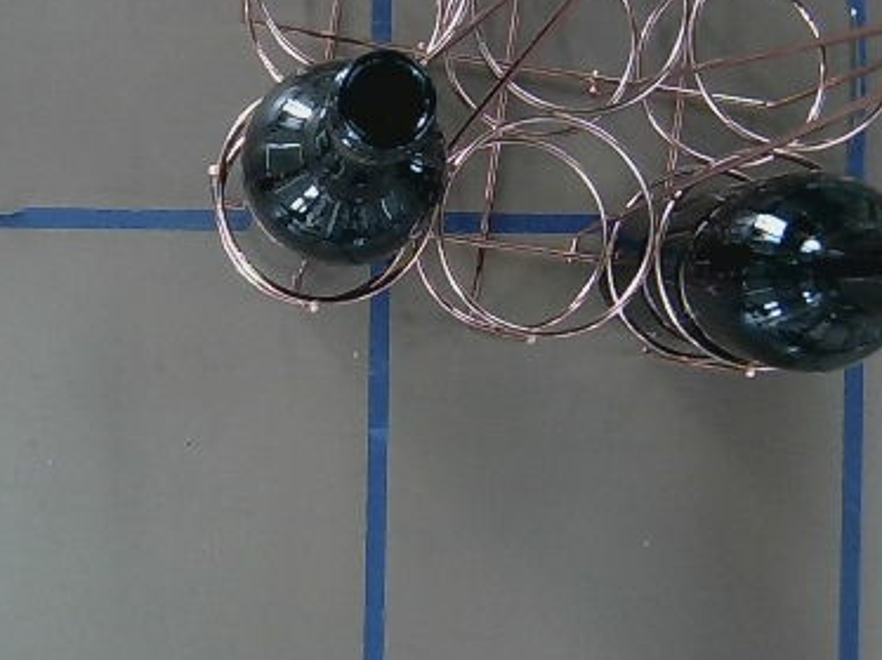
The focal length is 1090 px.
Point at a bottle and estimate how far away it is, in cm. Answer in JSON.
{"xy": [793, 269], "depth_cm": 36.4}
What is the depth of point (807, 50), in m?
0.542
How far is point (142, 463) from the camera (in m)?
0.528
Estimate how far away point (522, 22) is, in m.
0.536
